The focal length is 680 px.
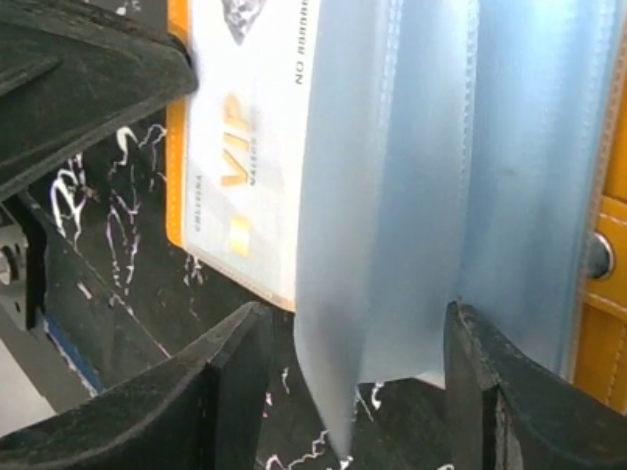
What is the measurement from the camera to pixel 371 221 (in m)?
0.145

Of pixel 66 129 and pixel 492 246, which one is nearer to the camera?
pixel 492 246

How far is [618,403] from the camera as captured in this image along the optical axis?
0.429 feet

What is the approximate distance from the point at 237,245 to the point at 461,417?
0.337 feet

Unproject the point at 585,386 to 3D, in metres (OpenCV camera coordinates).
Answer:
(0.056, 0.031, 0.133)

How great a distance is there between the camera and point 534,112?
121 mm

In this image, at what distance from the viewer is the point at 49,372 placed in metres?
0.382

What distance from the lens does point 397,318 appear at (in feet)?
0.494

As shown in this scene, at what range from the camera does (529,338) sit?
0.134 metres

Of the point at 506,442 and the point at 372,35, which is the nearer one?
the point at 506,442

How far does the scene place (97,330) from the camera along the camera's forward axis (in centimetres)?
32.8

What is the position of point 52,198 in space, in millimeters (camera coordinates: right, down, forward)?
(-117, -16, 319)

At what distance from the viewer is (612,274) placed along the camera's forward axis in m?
0.119

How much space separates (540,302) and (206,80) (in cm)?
11.4

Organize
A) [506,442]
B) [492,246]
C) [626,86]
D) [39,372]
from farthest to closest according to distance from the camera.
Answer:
1. [39,372]
2. [492,246]
3. [626,86]
4. [506,442]

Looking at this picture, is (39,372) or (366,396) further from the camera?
(39,372)

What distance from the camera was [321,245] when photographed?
16.0cm

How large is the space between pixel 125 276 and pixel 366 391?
133 millimetres

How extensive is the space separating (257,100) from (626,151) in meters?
0.097

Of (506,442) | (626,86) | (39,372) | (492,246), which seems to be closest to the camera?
(506,442)

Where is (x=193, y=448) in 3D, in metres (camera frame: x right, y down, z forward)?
(-0.015, 0.028, 0.090)

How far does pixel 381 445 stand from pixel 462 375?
0.095 m

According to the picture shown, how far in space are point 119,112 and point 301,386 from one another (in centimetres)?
9.9
